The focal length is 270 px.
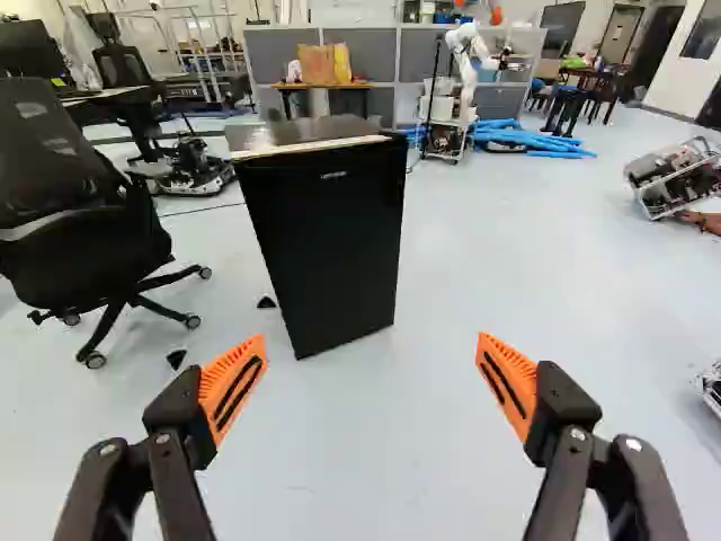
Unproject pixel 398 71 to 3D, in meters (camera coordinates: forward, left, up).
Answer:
(2.962, -0.298, 2.341)

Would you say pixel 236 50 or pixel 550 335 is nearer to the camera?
pixel 550 335

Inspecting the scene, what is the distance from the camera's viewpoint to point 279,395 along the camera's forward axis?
3.222ft

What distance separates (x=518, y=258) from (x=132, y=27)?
6.533m

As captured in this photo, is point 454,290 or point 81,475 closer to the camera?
point 81,475

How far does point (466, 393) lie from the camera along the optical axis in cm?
99.1

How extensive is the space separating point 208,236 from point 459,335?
172.9cm

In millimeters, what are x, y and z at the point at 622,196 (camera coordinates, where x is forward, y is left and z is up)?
(2329, -2220, 754)

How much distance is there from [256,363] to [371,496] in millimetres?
817

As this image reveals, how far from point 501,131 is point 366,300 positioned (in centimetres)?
328.0

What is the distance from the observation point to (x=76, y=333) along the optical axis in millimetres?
1205

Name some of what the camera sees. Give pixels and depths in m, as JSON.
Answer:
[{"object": "black fridge", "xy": [326, 248], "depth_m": 0.819}]

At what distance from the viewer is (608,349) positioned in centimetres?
115.1

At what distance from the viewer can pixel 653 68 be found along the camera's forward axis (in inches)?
202.44

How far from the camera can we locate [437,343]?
3.810ft

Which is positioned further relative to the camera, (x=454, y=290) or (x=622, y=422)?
(x=454, y=290)

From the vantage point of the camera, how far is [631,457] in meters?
0.094

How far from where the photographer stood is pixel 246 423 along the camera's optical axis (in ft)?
2.973
